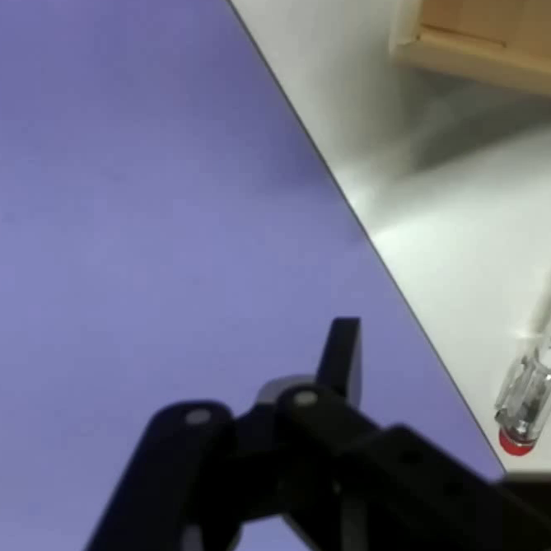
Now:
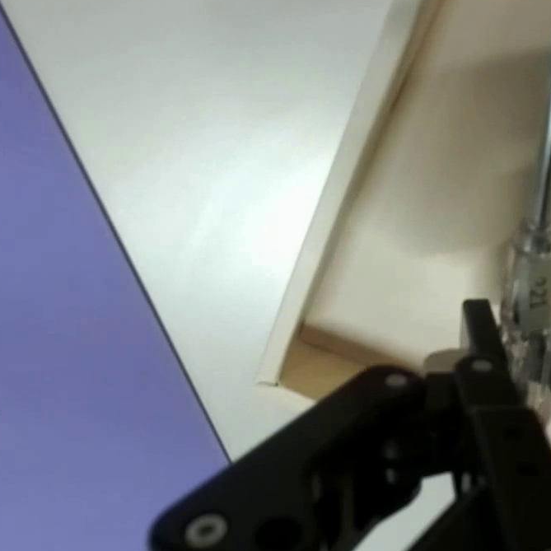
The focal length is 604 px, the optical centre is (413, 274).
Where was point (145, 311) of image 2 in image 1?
[249, 51]
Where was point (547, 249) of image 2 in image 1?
moved
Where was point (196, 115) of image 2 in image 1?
out of view
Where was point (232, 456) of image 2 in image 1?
[371, 228]
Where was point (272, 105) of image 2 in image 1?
out of view
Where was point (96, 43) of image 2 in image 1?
out of view
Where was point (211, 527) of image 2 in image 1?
on the gripper
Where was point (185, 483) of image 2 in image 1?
[324, 276]
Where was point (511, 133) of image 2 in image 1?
out of view
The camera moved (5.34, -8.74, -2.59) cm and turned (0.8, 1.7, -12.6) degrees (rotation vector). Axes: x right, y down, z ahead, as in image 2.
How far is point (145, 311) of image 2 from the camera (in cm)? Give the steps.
In image 1: (249, 51)
Lens distortion: small
With the camera's turn undone = (249, 51) rotated by (-0.8, -1.7, 12.6) degrees = (283, 27)
Shift in y = 27 - 311 = -284 px
Pixels from centre = 27 - 274 = -247 px
Depth = (focal length * move down - pixels from centre * move ahead) / shift = (604 * (-8.74) - (-247) * (-2.59)) / (-284) = (-5278.96 - 639.73) / (-284) = -5918.69 / (-284) = 20.8 cm
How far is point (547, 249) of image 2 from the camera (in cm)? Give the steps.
In image 1: it moved, so can't triangulate
Depth by eye: about 15.4 cm
